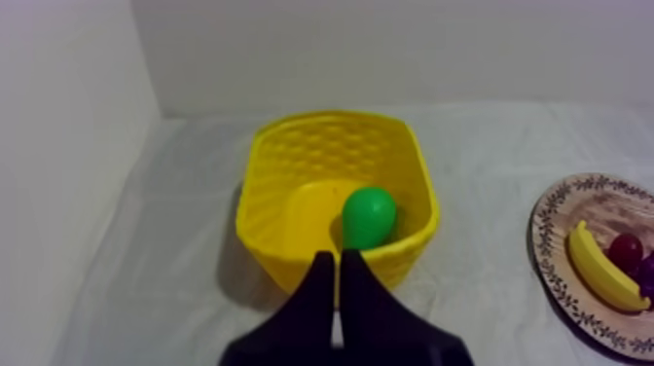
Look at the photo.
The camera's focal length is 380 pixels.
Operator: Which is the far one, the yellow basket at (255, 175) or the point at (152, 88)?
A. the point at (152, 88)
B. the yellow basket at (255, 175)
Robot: A. the point at (152, 88)
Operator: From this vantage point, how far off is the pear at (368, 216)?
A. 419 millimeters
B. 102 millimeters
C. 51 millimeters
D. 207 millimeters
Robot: A. 419 millimeters
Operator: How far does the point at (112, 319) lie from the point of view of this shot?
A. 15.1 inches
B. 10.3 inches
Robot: A. 15.1 inches
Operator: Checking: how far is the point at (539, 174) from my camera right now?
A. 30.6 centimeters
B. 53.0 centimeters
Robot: B. 53.0 centimeters
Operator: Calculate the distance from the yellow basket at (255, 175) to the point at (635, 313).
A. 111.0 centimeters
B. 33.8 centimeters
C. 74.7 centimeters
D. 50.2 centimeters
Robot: D. 50.2 centimeters
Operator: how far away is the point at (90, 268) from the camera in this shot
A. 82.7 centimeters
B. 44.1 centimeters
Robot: B. 44.1 centimeters
